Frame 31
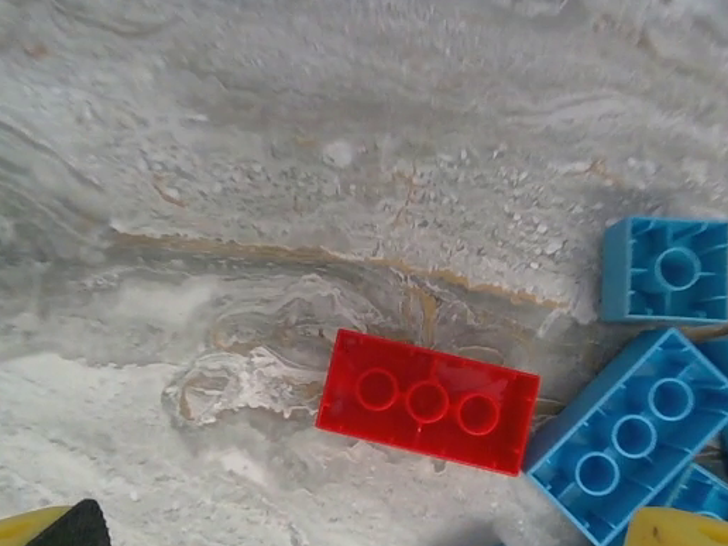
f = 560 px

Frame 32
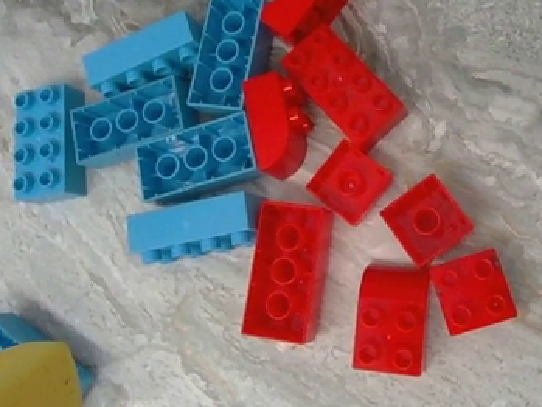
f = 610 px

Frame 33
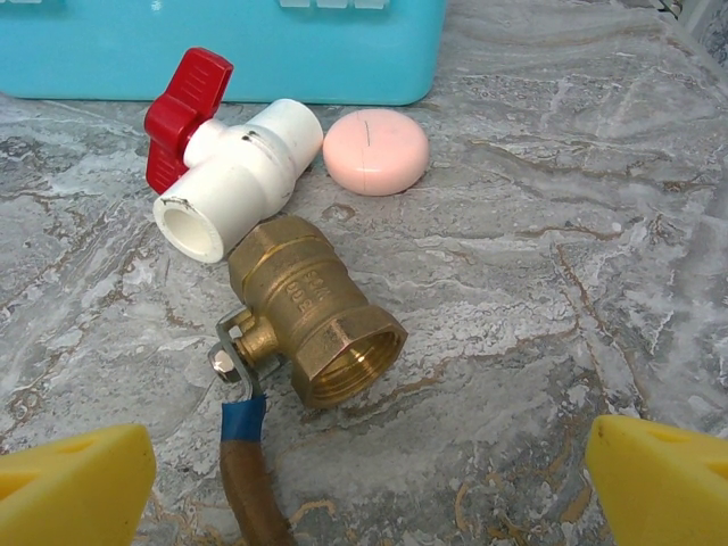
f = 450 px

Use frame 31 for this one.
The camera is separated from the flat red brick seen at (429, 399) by 0.174 metres.
